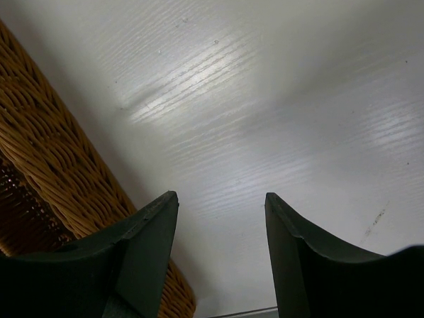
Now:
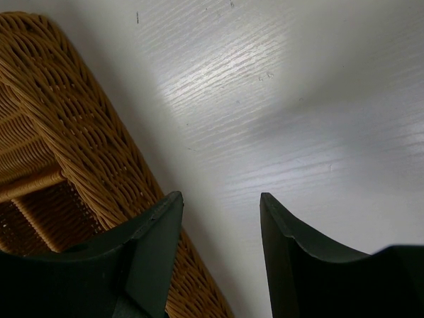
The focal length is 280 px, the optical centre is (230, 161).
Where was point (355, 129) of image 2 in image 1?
[270, 62]
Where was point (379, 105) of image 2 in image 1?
[287, 35]
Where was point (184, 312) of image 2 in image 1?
hidden
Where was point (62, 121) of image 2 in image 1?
out of view
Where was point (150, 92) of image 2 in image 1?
[77, 51]
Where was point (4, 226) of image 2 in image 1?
out of view
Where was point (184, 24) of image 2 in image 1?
out of view
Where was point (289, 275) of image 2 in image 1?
on the gripper
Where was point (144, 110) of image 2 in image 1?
[73, 71]
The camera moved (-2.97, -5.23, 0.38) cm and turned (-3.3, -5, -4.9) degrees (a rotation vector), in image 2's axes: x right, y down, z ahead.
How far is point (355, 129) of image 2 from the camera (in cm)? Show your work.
Same point in image 1: (270, 62)
Lens distortion: small
With the camera's turn undone = (270, 62) rotated by (3.3, 5, 4.9) degrees = (306, 47)
Disparity in y = 47 − 129 = -82 px
Pixels from centre = 47 − 161 = -114 px
Depth = (focal length × move down − pixels from centre × move ahead) ÷ disparity = (280 × (-5.23) − (-114) × 0.38) ÷ (-82) = (-1464.4 − (-43.32)) ÷ (-82) = -1421.08 ÷ (-82) = 17.3 cm
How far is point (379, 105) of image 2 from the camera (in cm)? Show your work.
Same point in image 1: (287, 35)
Lens distortion: small
With the camera's turn undone = (287, 35) rotated by (3.3, 5, 4.9) degrees = (327, 18)
Disparity in y = 18 − 105 = -87 px
Pixels from centre = 18 − 161 = -143 px
Depth = (focal length × move down − pixels from centre × move ahead) ÷ disparity = (280 × (-5.23) − (-143) × 0.38) ÷ (-87) = (-1464.4 − (-54.34)) ÷ (-87) = -1410.06 ÷ (-87) = 16.2 cm
